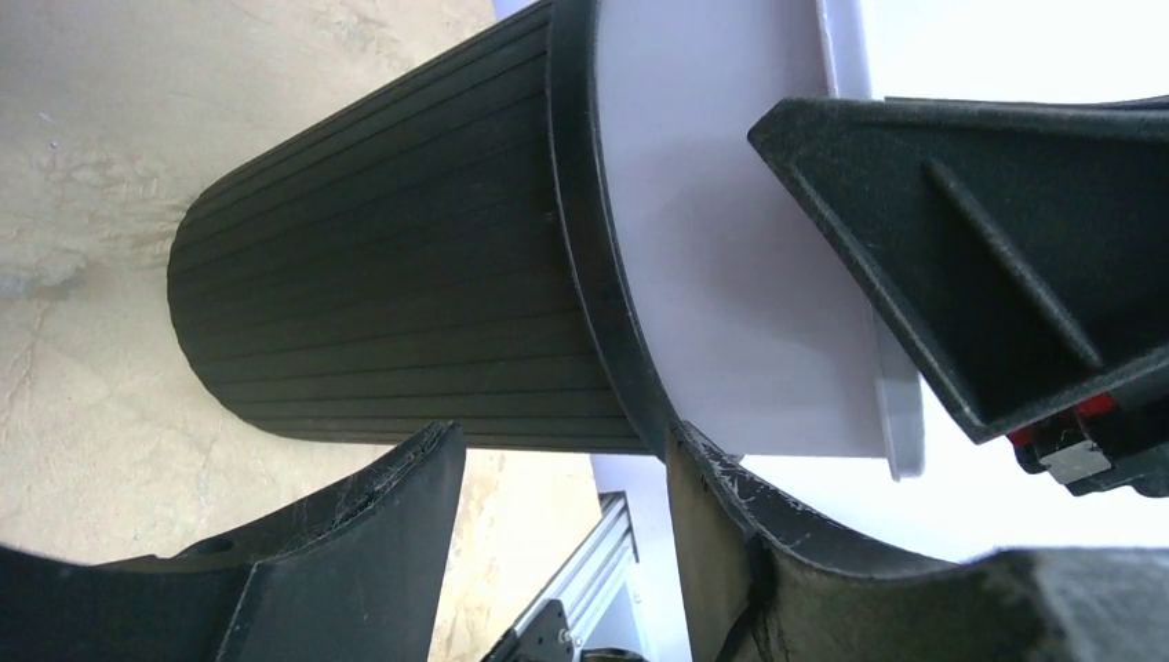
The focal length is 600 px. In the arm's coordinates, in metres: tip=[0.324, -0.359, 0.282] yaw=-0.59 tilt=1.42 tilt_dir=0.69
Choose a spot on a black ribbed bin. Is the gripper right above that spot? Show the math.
Black ribbed bin: at (379, 316)
Going straight down, the gripper lands at: (41, 496)
Offset right in the picture ≈ 0.024 m
Offset up in the picture ≈ 0.062 m
Picture right, in the arm's axes = (cos(yaw), sin(yaw)) = (cos(-0.59), sin(-0.59)) = (0.831, -0.556)
Picture up, in the arm's axes = (-sin(yaw), cos(yaw)) = (0.556, 0.831)
Move = offset right × picture right + offset up × picture up = 0.024 × (0.831, -0.556) + 0.062 × (0.556, 0.831) = (0.054, 0.038) m
Target = tip + move = (0.324, -0.359) + (0.054, 0.038) = (0.378, -0.321) m
Length of the move = √(0.054² + 0.038²) = 0.066 m
Lined up (within 0.02 m)? 0.066 ≥ 0.02, so no
